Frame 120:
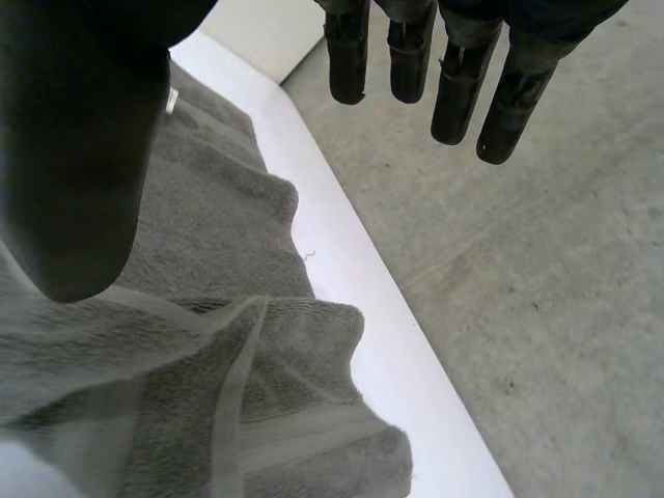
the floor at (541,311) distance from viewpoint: 57.7 centimetres.
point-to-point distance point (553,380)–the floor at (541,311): 9.3 centimetres.
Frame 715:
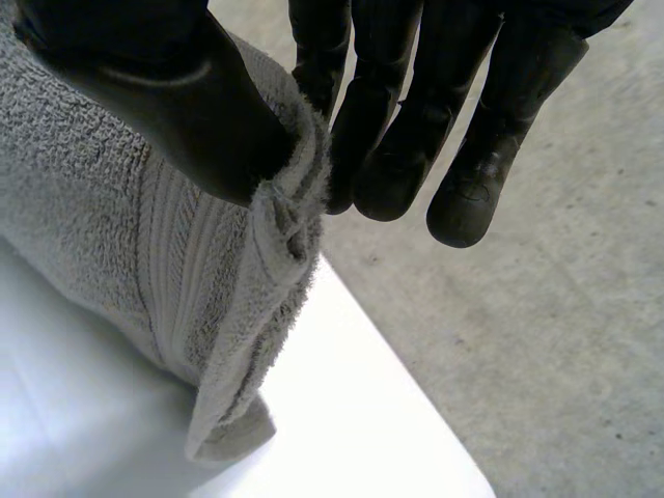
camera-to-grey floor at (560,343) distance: 62.0 centimetres.
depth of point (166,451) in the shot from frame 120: 23.0 centimetres.
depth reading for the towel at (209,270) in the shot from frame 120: 36.1 centimetres.
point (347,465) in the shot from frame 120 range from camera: 31.5 centimetres.
